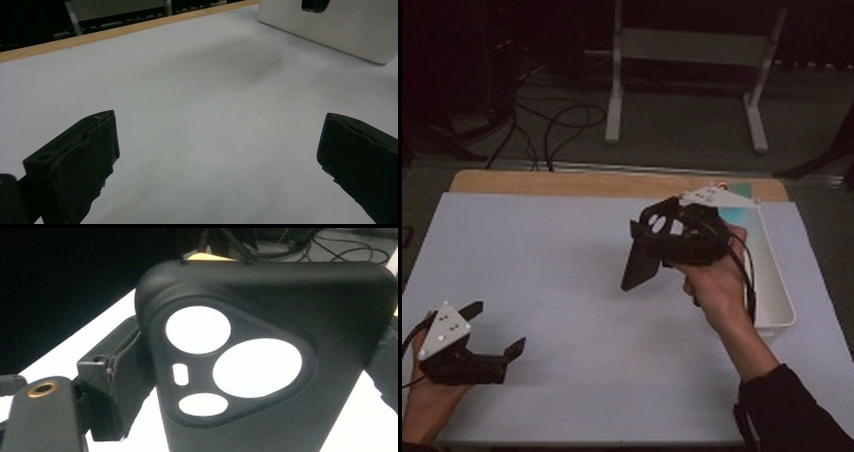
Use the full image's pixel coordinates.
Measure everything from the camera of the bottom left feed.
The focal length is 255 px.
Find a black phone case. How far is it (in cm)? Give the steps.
Position in the image: (262, 364)
Edge pixels: (152, 356), (371, 356)
Size in pixels = 371 - 152 = 219 px
True size ~ 7.1 cm
Depth = focal length * true size / size in pixels = 255 * 7.1 / 219 = 8.3 cm
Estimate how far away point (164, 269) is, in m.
0.070
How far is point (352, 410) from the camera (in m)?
0.278
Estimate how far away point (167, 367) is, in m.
0.079
